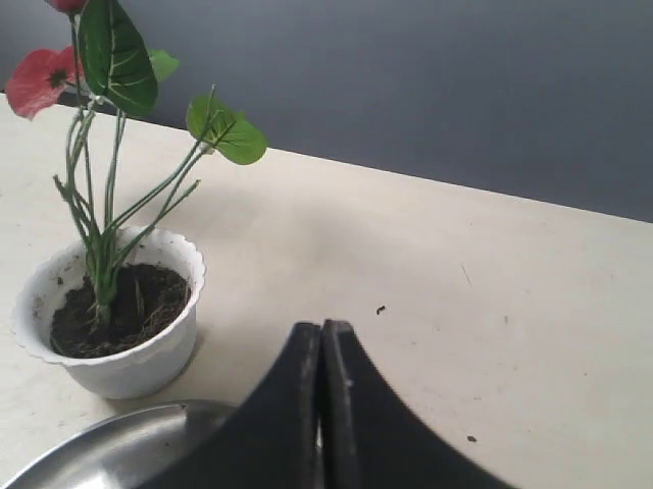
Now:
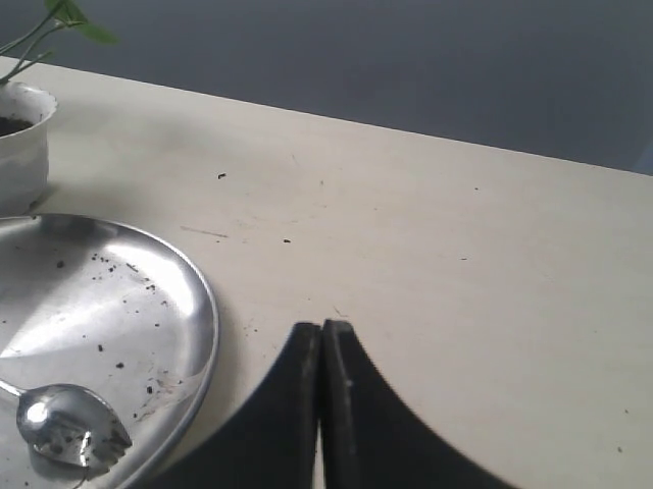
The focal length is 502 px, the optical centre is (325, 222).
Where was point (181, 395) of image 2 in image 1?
out of view
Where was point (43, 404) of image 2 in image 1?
out of view
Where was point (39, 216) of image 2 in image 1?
[188, 405]
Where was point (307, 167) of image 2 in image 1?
[484, 292]
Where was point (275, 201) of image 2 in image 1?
[450, 357]
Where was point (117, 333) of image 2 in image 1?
out of view
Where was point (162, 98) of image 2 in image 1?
[308, 177]
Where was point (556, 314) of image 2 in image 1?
out of view
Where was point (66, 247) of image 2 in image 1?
hidden
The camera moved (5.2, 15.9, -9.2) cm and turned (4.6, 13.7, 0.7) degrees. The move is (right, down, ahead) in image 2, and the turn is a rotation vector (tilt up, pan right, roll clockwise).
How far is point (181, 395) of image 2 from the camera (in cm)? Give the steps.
Match in image 1: out of view, so can't triangulate
Estimated depth ≈ 29.3 cm
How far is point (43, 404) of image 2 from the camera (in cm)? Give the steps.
Match in image 1: out of view, so can't triangulate
Estimated depth ≈ 28.2 cm
